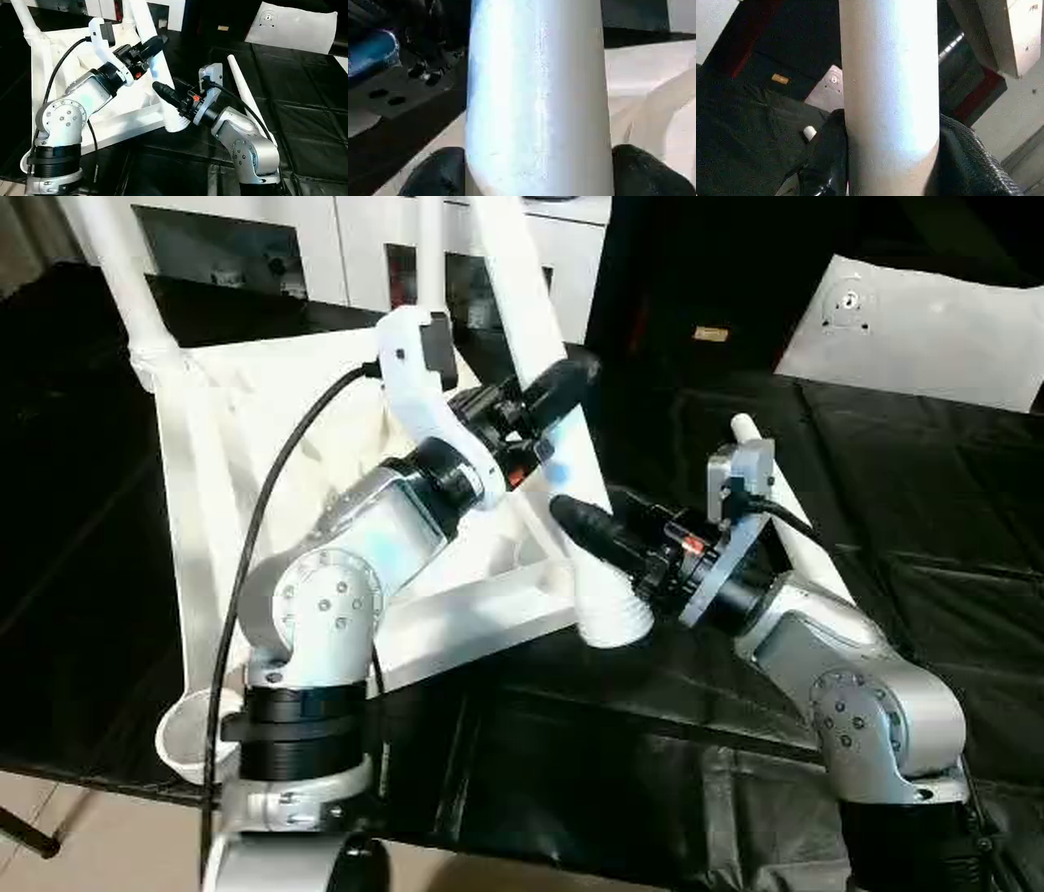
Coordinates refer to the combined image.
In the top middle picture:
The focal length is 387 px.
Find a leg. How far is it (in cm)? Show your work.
Position in the image: (534, 105)
Endpoints: (467, 123), (609, 123)
Size in the image = 609 - 467 = 142 px
Physical size ~ 3.6 cm
Distance = focal length * physical size / size in the image = 387 * 3.6 / 142 = 9.8 cm
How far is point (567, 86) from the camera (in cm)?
9.3
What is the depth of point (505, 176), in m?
0.089
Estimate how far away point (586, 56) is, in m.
0.098
